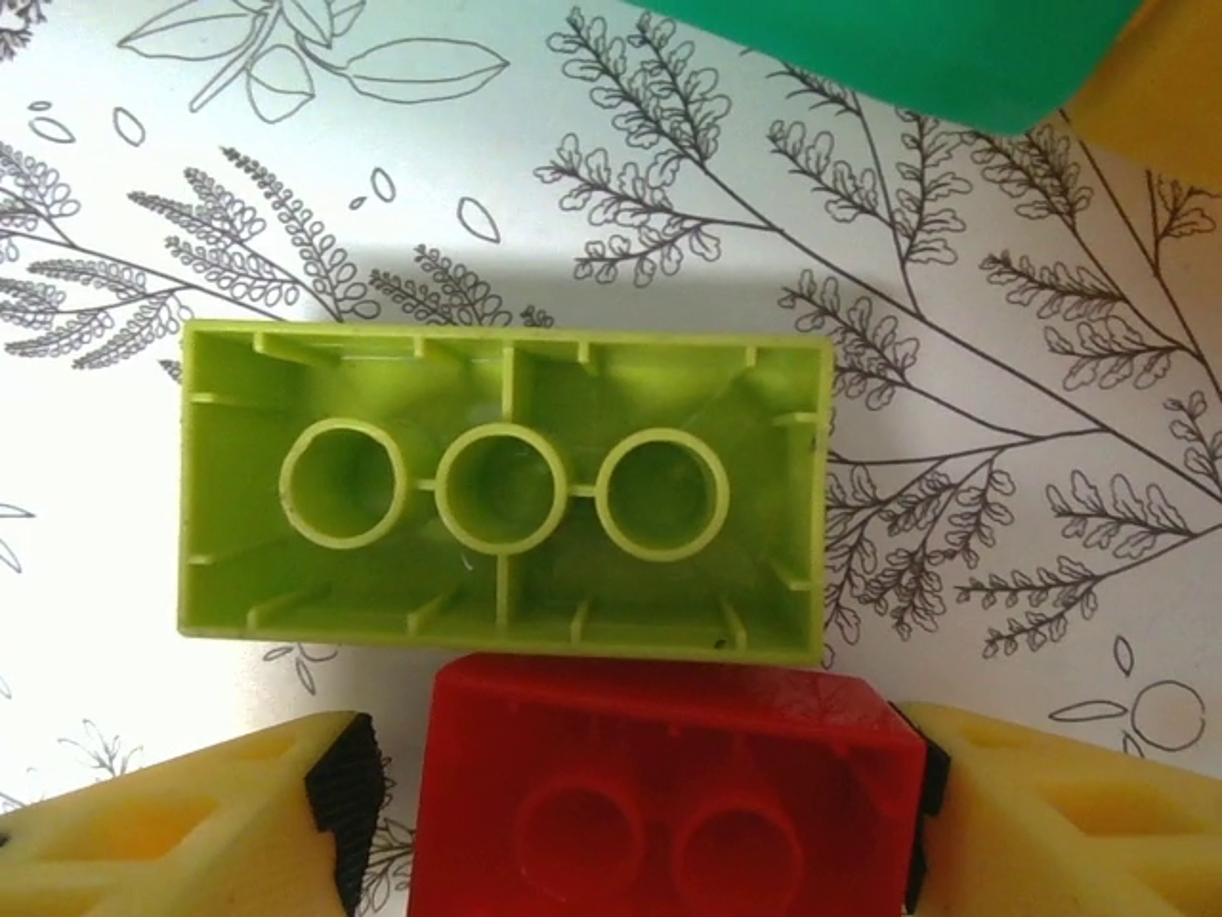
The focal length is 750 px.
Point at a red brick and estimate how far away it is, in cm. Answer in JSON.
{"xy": [678, 774], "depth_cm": 7.5}
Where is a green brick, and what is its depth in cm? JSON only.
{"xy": [506, 490], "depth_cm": 8.9}
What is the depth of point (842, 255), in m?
0.093
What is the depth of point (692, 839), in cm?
7.5
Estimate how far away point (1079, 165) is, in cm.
9.2
